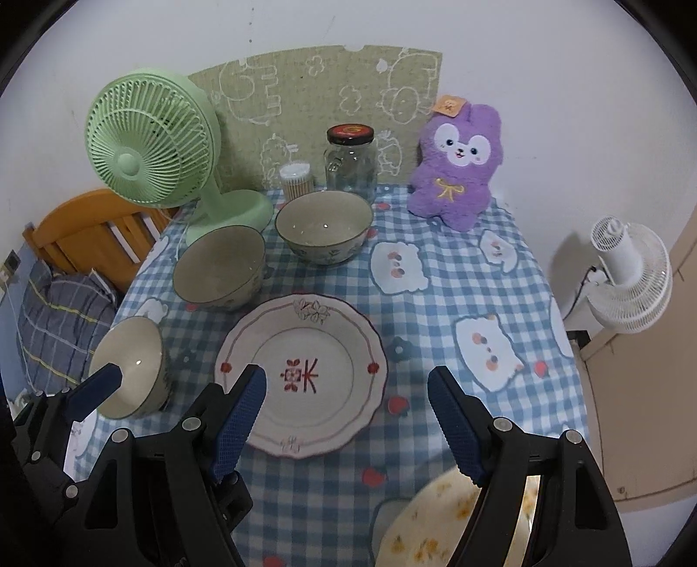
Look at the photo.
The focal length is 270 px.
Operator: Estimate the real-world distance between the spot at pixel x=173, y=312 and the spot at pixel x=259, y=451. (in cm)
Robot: Close to 23.9 centimeters.
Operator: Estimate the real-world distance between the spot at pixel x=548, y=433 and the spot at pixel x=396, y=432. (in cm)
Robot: Close to 18.9 centimeters.
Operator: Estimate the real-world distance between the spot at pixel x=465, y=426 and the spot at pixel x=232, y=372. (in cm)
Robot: Close to 24.7 centimeters.
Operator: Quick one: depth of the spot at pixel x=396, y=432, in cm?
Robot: Roughly 24.3 centimeters.
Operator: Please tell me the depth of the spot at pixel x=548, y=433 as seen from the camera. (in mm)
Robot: Somewhere near 217 millimeters.
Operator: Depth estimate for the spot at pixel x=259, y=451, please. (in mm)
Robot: 233 millimeters, roughly.
